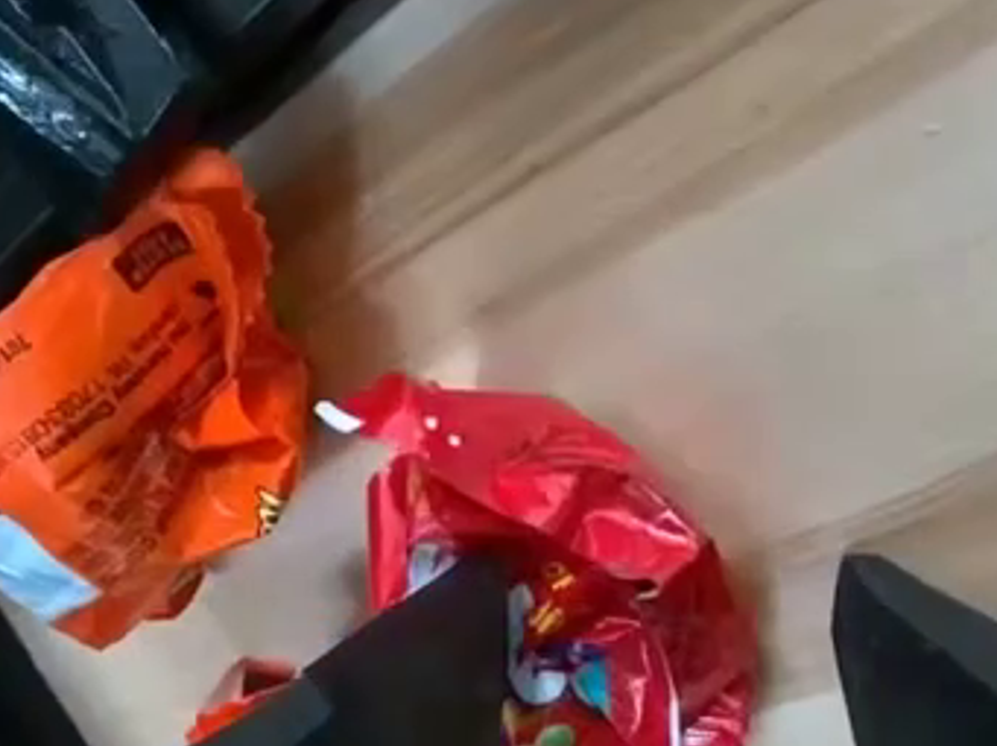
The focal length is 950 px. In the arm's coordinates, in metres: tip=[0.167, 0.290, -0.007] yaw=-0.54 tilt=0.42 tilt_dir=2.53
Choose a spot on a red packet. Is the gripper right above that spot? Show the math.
Red packet: at (539, 609)
Where the gripper would land: (687, 606)
Offset right in the picture ≈ -0.011 m
Offset up in the picture ≈ 0.004 m
Picture right, in the arm's axes = (cos(yaw), sin(yaw)) = (cos(-0.54), sin(-0.54)) = (0.858, -0.514)
Picture up, in the arm's axes = (-sin(yaw), cos(yaw)) = (0.514, 0.858)
Move = offset right × picture right + offset up × picture up = -0.011 × (0.858, -0.514) + 0.004 × (0.514, 0.858) = (-0.007, 0.009) m
Target = tip + move = (0.167, 0.290) + (-0.007, 0.009) = (0.160, 0.299) m
Distance to move = √((-0.007)² + 0.009²) = 0.011 m
Lined up (within 0.02 m)? 0.011 < 0.02, so yes
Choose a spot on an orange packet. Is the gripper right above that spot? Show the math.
Orange packet: at (100, 405)
Where the gripper would land: (687, 606)
Offset right in the picture ≈ -0.055 m
Offset up in the picture ≈ 0.025 m
Picture right, in the arm's axes = (cos(yaw), sin(yaw)) = (cos(-0.54), sin(-0.54)) = (0.858, -0.514)
Picture up, in the arm's axes = (-sin(yaw), cos(yaw)) = (0.514, 0.858)
Move = offset right × picture right + offset up × picture up = -0.055 × (0.858, -0.514) + 0.025 × (0.514, 0.858) = (-0.034, 0.050) m
Target = tip + move = (0.167, 0.290) + (-0.034, 0.050) = (0.133, 0.340) m
Distance to move = √((-0.034)² + 0.050²) = 0.060 m
Lined up (within 0.02 m)? 0.060 ≥ 0.02, so no
